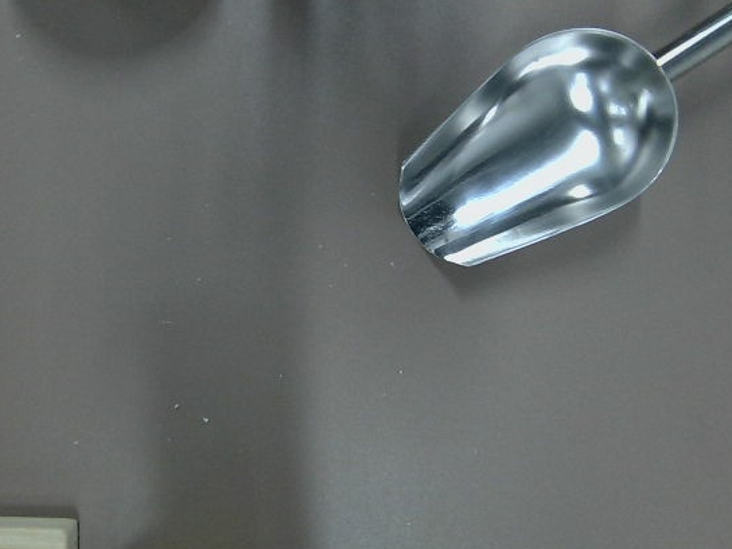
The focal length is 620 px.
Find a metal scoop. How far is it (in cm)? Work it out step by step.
Pixel: (567, 132)
Edges: (548, 35), (616, 208)
Apparent size = sqrt((616 - 548)^2 + (208 - 35)^2) = 186 px
Physical size: about 9.9 cm
Depth = focal length * physical size / apparent size = 620 * 9.9 / 186 = 33.0 cm
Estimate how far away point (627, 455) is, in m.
0.353
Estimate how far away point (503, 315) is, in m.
0.360
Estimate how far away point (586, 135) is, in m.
0.333
